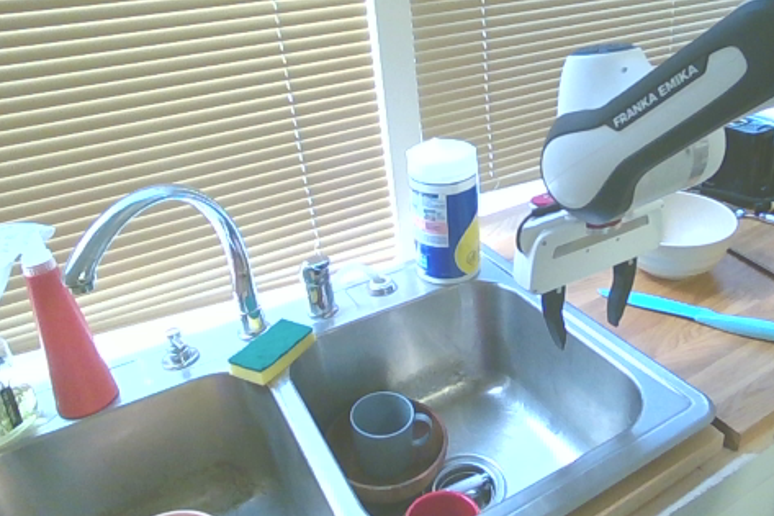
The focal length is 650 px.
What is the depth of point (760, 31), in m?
0.415
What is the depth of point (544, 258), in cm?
68.9
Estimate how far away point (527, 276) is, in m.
0.691
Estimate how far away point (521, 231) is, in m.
0.680
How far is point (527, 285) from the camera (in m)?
0.695
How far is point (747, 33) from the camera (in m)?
0.421
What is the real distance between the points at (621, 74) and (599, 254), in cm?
21.4
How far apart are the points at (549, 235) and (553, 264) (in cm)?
3.8
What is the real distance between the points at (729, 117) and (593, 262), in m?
0.315
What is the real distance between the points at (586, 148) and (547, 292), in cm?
25.3
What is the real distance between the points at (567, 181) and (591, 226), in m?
0.168
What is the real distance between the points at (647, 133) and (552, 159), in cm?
9.5
